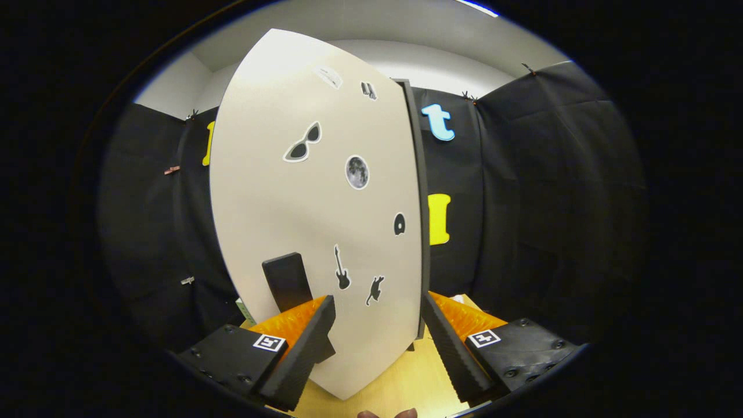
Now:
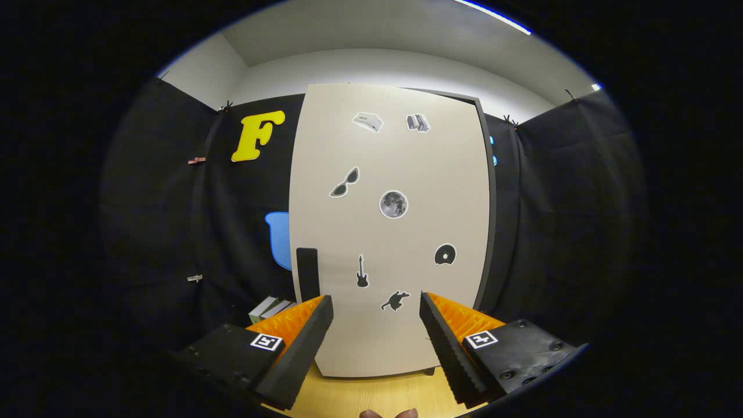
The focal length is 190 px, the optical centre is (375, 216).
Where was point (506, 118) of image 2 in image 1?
[464, 94]
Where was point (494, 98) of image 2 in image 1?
[455, 77]
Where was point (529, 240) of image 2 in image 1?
[498, 210]
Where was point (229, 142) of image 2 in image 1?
[198, 148]
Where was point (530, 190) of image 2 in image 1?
[493, 161]
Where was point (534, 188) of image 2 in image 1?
[497, 159]
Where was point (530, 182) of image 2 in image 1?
[493, 153]
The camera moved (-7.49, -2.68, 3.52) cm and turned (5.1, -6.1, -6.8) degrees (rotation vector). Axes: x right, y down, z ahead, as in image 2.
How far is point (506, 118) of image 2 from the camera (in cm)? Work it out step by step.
In image 1: (464, 94)
Lens distortion: too large to triangulate
Depth ≈ 89.6 cm
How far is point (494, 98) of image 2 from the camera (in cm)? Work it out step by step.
In image 1: (455, 77)
Lens distortion: too large to triangulate
Depth ≈ 91.4 cm
